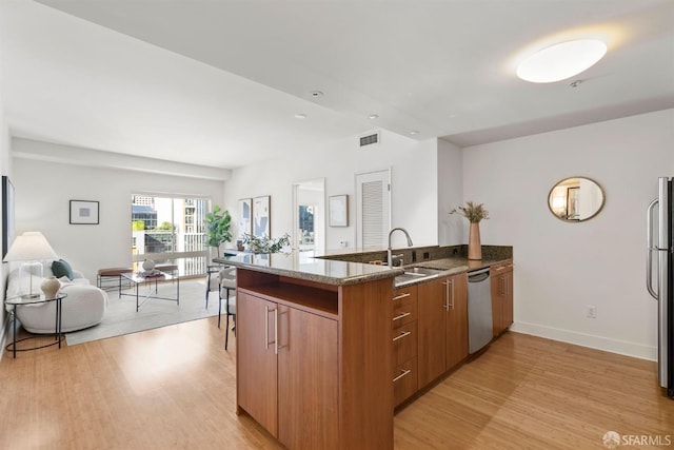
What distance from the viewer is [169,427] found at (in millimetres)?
2080

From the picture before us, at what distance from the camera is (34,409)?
229 cm

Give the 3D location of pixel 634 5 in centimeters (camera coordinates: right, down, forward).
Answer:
(150, -110, 158)

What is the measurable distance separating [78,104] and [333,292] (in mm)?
3841

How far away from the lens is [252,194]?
7090 millimetres

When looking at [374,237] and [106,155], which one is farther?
[106,155]

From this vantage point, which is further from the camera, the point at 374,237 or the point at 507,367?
the point at 374,237

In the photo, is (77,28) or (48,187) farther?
(48,187)

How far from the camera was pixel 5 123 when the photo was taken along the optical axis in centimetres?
401

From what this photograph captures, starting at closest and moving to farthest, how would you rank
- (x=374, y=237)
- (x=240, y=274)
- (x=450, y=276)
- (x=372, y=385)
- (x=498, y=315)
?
(x=372, y=385), (x=240, y=274), (x=450, y=276), (x=498, y=315), (x=374, y=237)

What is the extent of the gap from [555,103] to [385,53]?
6.04 feet

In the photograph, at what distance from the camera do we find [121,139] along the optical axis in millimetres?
5082

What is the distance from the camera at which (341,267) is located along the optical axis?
1.86m

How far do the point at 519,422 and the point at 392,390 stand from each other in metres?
1.10

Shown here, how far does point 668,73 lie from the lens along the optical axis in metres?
2.27

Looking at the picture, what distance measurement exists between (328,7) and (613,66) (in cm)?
206

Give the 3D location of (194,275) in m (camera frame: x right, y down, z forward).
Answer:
(-3.59, 1.27, 7.91)

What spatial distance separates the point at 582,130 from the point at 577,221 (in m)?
1.00

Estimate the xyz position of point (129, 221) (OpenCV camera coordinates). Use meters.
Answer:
(-4.51, -0.07, 6.82)

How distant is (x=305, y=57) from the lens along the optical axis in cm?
204

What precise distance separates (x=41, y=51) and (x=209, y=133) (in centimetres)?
231

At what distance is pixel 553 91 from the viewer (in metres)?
2.58

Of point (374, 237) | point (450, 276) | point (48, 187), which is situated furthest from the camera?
point (48, 187)
